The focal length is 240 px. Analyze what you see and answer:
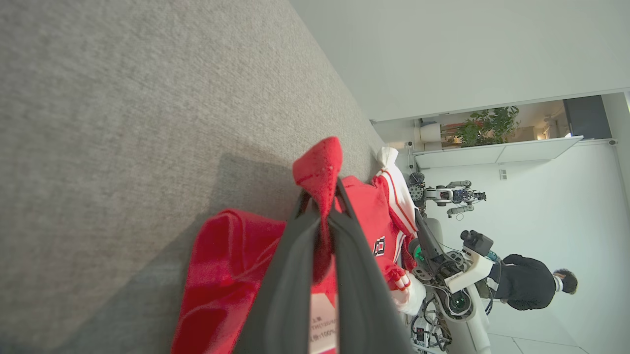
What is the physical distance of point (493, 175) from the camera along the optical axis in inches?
101.59

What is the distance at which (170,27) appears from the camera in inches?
3.69

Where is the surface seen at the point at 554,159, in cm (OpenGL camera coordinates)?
(244.5, 10.3, -234.3)

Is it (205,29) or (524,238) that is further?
(524,238)

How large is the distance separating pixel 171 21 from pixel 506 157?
10.255ft

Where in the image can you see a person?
[526, 288]

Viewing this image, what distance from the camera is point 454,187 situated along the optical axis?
102.12 inches

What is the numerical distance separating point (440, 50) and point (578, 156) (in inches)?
114.45

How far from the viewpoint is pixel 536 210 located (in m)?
2.343

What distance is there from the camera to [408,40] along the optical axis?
0.524m

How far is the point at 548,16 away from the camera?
413mm

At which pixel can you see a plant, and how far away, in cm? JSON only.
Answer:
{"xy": [487, 125], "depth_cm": 319.3}

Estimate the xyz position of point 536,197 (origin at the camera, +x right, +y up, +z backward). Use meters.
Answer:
(2.257, -0.288, -2.361)

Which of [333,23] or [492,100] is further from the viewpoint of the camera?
[492,100]

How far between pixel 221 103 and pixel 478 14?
54.7cm

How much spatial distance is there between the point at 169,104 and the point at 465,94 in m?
0.780

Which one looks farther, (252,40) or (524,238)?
(524,238)

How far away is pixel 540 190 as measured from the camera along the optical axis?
2357mm

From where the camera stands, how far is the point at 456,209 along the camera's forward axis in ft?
8.383
